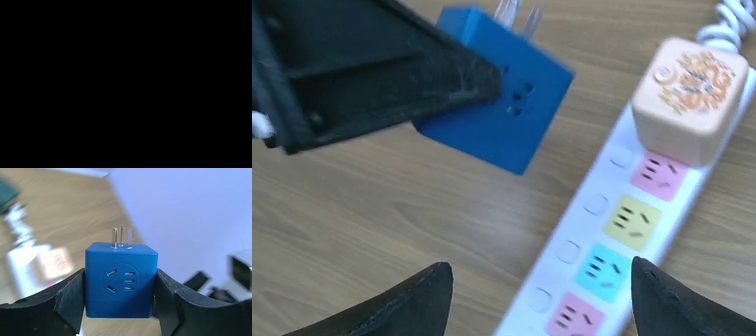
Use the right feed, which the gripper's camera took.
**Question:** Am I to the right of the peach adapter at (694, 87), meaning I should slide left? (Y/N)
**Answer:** N

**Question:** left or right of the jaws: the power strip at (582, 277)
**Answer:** Right, I think.

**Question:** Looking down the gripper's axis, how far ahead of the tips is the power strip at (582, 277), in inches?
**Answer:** 2.8 in forward.

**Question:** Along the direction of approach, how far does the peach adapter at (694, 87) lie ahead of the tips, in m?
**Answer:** 0.130 m ahead.

